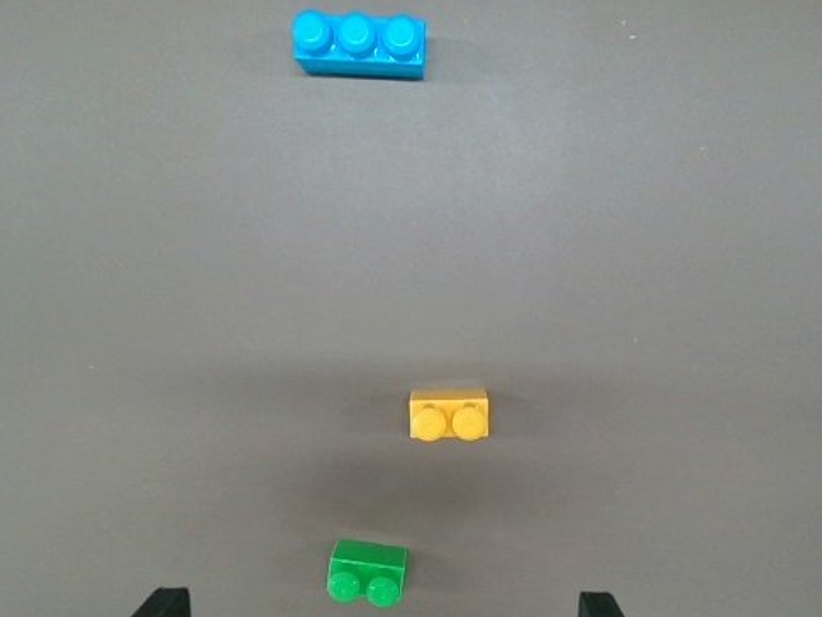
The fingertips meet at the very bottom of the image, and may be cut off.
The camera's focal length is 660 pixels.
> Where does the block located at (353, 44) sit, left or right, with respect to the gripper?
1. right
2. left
2.
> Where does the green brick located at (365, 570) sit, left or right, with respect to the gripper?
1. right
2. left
2.
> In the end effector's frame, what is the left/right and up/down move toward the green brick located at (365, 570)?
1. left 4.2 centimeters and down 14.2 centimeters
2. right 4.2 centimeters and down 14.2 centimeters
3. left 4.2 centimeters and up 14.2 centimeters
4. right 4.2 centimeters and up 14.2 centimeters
1.
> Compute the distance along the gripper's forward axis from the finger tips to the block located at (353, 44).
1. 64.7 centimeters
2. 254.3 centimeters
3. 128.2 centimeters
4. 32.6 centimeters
4.
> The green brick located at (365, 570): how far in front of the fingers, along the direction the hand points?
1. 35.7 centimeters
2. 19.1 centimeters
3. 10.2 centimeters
1.
